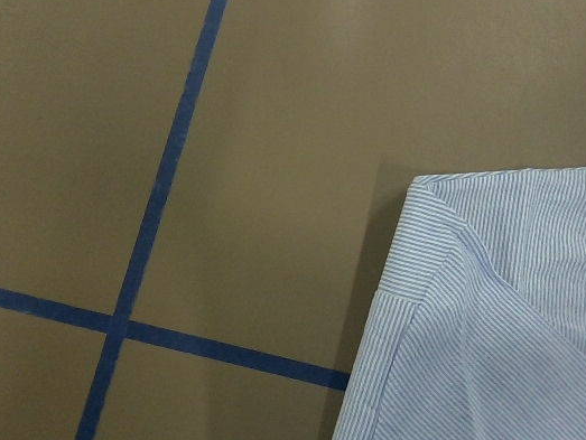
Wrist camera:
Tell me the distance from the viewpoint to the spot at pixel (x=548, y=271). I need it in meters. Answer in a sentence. From the viewpoint of this photo, the spot at pixel (x=548, y=271) is 0.316 meters away.
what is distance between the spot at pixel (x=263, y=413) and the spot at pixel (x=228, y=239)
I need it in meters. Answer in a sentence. The actual distance between the spot at pixel (x=263, y=413) and the spot at pixel (x=228, y=239) is close to 0.099 meters.
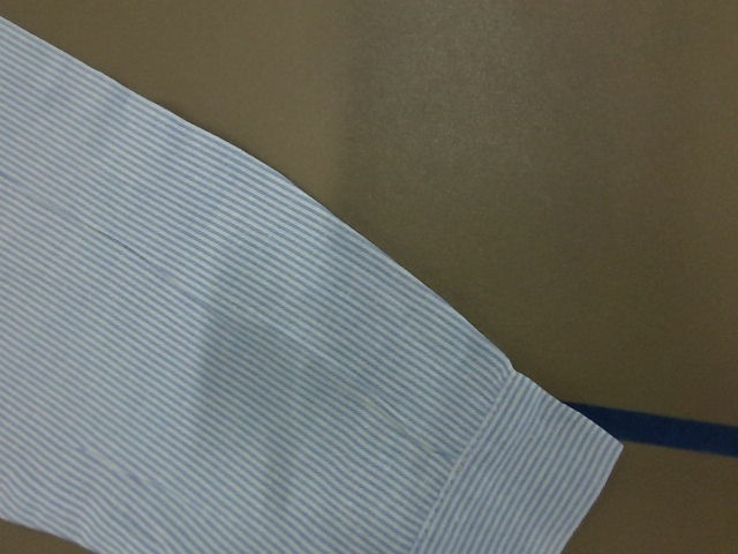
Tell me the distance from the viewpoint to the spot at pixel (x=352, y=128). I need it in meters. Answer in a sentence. From the viewpoint of this photo, the spot at pixel (x=352, y=128) is 0.193 meters away.
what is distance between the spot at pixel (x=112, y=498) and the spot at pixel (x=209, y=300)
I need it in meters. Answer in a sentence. The actual distance between the spot at pixel (x=112, y=498) and the spot at pixel (x=209, y=300) is close to 0.076 meters.
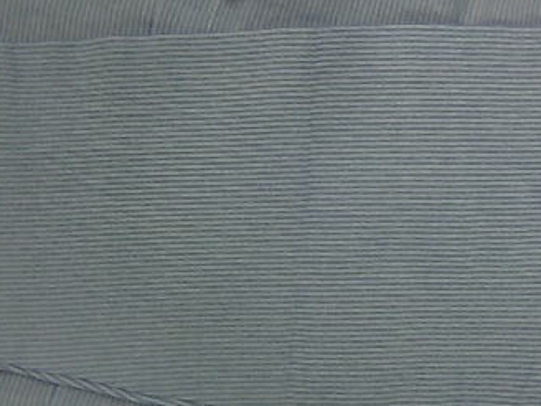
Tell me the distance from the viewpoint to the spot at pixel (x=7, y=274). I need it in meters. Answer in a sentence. From the viewpoint of this photo, the spot at pixel (x=7, y=274) is 0.368 meters away.
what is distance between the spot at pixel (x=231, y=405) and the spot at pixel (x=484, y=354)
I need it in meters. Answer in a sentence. The actual distance between the spot at pixel (x=231, y=405) and the spot at pixel (x=484, y=354) is close to 0.123 meters.
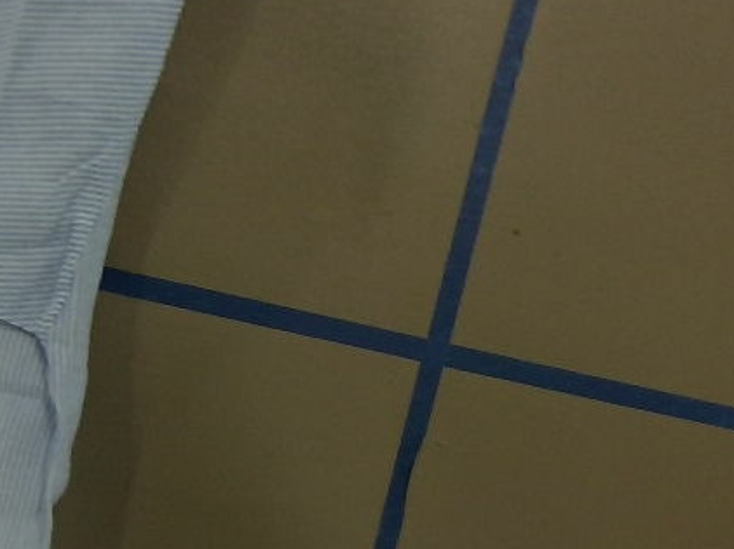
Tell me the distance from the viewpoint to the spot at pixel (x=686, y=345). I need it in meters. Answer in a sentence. From the viewpoint of this photo, the spot at pixel (x=686, y=345) is 0.355 meters away.
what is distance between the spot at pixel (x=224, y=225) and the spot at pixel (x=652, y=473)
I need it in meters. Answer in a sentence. The actual distance between the spot at pixel (x=224, y=225) and the spot at pixel (x=652, y=473) is close to 0.214 meters.
